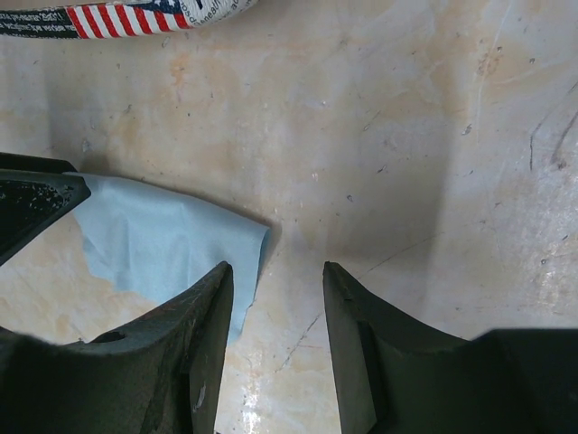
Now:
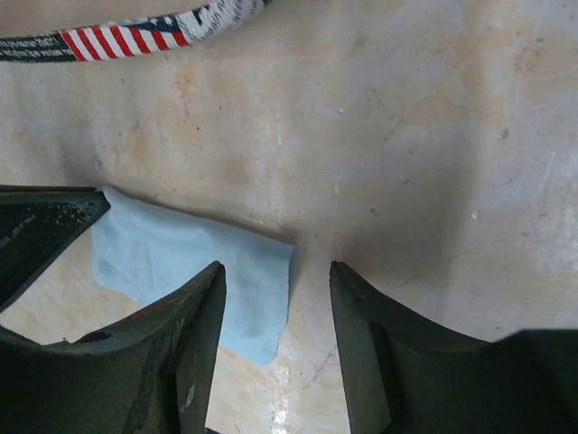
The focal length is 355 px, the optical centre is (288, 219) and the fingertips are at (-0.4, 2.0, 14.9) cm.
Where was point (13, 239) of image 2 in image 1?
out of view
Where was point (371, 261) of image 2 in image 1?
[347, 246]
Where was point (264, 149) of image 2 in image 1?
[250, 137]
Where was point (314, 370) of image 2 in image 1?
[287, 352]
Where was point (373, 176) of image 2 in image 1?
[350, 165]
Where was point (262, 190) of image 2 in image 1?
[246, 175]
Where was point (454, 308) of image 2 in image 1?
[419, 290]
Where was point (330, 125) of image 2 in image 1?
[314, 116]
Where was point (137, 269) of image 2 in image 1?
[118, 251]
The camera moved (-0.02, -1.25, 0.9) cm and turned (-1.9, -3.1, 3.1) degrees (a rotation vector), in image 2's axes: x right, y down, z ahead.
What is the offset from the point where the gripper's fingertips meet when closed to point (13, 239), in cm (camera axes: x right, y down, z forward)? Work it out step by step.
In image 1: out of view, so can't triangulate
Depth by eye ≈ 17.8 cm
Right of the camera ≈ -14.0 cm
Down from the camera ≈ 1.0 cm
Offset = (right, down, depth) − fingertips = (-14.0, 1.0, 17.8) − (-0.4, 2.0, 14.9) = (-13.6, -1.0, 2.9) cm
Between the fingers? no
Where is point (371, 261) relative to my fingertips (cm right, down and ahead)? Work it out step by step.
In image 1: (347, 246)
Lens distortion: small
Without the rotation = (347, 246) rotated by (1.9, 3.1, -3.1) degrees = (368, 231)
Shift in y = 231 − 261 = -30 px
Pixels from centre = 231 − 219 = 12 px
Depth = (focal length × move down − pixels from centre × move ahead) ÷ shift = (355 × (-1.25) − 12 × 0.9) ÷ (-30) = (-443.75 − 10.8) ÷ (-30) = -454.55 ÷ (-30) = 15.2 cm
Right of the camera = (x − centre x) × depth ÷ focal length = (371 − 288) × 15.2 ÷ 355 = 3.6 cm
Down from the camera = (y − centre y) × depth ÷ focal length = (261 − 219) × 15.2 ÷ 355 = 1.8 cm
Offset = (right, down, depth) − fingertips = (3.6, 1.8, 15.2) − (-0.4, 2.0, 14.9) = (4.0, -0.2, 0.3) cm
Between the fingers? maybe
